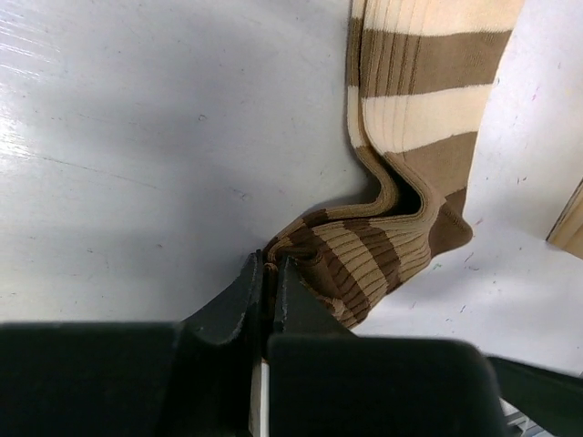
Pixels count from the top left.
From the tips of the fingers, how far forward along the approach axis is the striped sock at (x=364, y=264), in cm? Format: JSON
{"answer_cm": 0.7}

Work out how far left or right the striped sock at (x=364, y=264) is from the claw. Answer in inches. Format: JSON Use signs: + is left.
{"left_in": -1.6}

